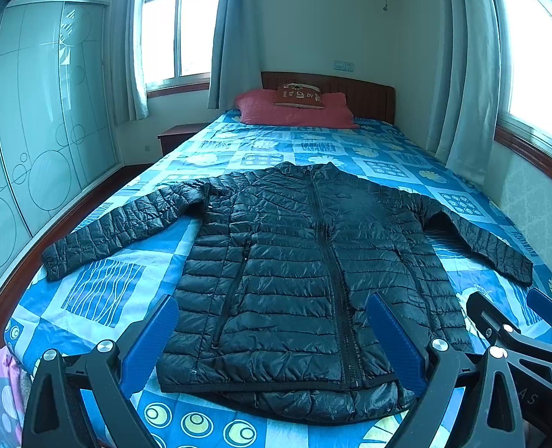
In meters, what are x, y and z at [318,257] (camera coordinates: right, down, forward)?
(0.076, 0.058, 0.402)

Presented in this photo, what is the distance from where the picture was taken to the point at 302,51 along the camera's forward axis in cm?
154.1

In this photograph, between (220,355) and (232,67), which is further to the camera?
(232,67)

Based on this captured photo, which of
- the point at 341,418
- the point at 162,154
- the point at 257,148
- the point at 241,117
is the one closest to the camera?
the point at 341,418

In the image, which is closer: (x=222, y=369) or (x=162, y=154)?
(x=222, y=369)

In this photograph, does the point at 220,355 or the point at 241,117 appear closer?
the point at 220,355

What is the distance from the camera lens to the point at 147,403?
182 mm

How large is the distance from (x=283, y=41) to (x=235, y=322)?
204.9 centimetres

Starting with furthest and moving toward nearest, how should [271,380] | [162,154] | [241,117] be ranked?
[162,154], [241,117], [271,380]

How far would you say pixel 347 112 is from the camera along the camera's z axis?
59.38 inches

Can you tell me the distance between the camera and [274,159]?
871mm

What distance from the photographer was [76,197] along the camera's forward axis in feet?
5.018

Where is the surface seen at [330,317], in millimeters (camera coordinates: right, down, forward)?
(76, 130, 300)

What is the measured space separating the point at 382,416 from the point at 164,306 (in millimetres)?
256

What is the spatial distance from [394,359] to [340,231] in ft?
1.375

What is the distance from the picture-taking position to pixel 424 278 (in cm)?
37.1

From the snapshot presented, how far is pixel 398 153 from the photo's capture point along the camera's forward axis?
1.067 m

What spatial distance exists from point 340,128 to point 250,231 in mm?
1274

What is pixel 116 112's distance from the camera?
5.862 ft

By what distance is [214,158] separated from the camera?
2.864 ft

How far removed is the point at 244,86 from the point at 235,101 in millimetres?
149

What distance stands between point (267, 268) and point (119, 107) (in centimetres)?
244.9

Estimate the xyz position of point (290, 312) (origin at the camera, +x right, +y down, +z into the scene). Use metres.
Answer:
(0.021, 0.121, 0.304)
